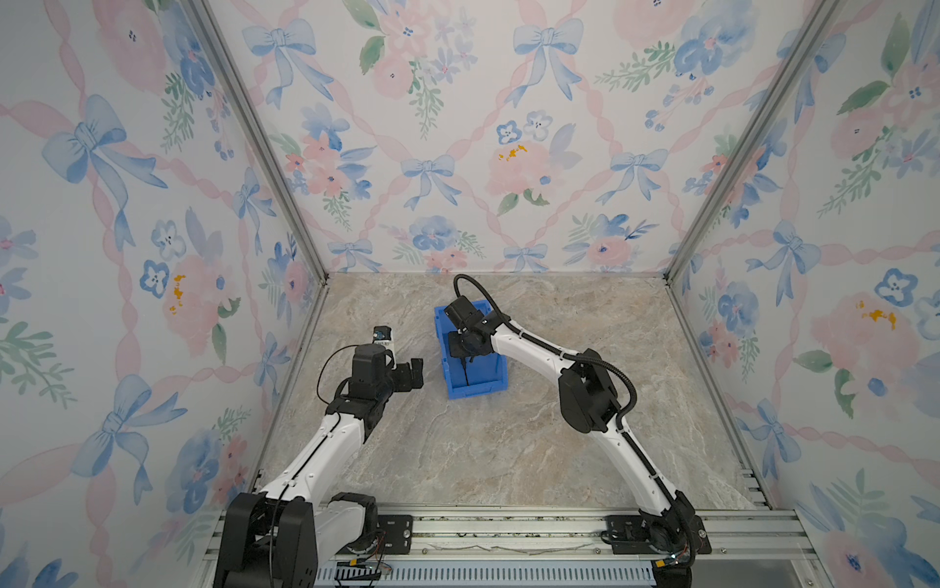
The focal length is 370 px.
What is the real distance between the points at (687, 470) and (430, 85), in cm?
105.6
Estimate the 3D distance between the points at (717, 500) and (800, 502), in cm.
15.8
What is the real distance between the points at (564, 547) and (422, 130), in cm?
99.0
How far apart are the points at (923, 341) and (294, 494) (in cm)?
91.5
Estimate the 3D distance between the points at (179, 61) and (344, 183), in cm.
39.7
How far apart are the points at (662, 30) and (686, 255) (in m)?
0.643
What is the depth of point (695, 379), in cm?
98.9
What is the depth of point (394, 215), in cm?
108.6
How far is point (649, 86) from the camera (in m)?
0.824
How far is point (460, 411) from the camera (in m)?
0.929
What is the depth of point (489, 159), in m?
0.957
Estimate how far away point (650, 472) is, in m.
0.653
